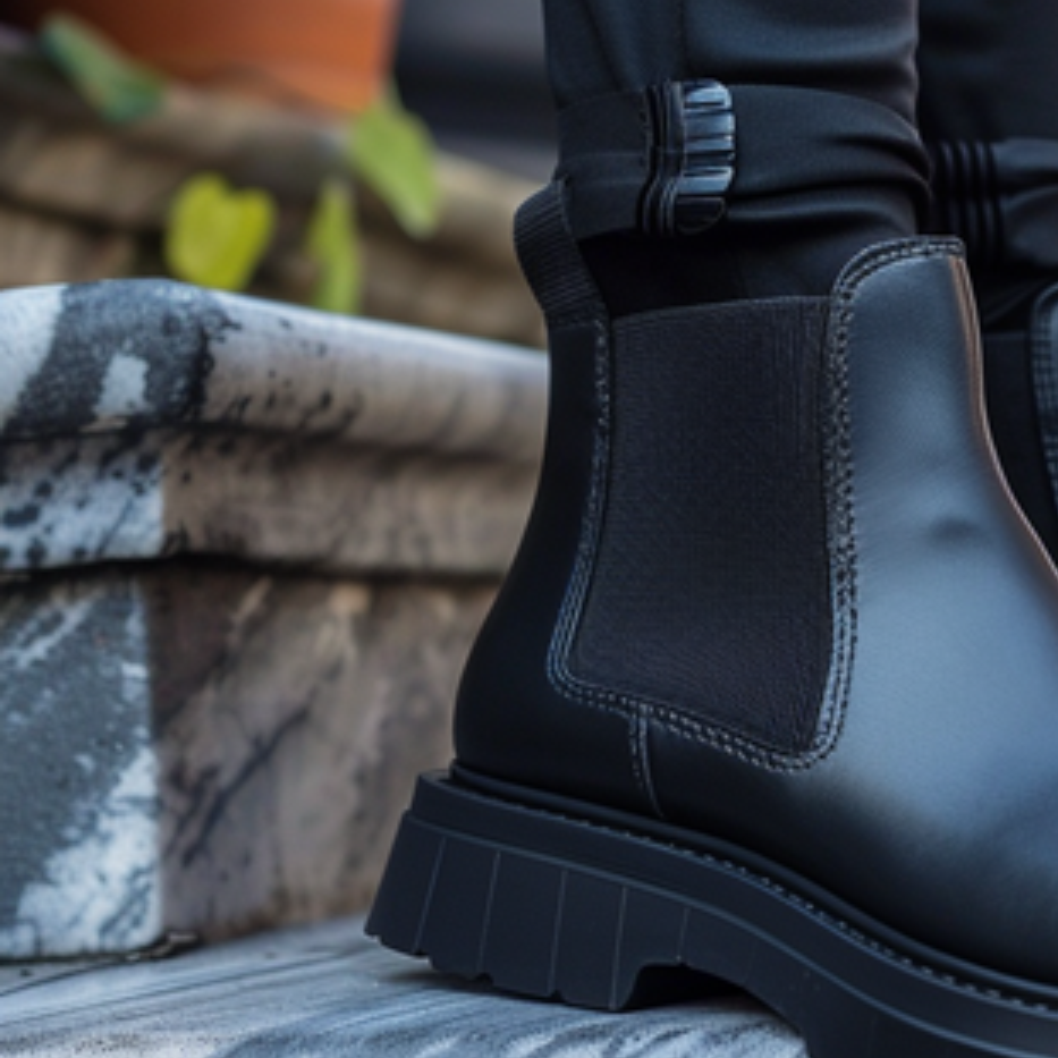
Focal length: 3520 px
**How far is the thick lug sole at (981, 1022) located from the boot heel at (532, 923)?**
5.2 inches.

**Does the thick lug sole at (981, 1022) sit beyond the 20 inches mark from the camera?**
Yes.

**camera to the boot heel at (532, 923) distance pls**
31.9 inches.

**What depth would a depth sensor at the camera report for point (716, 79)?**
31.3 inches.

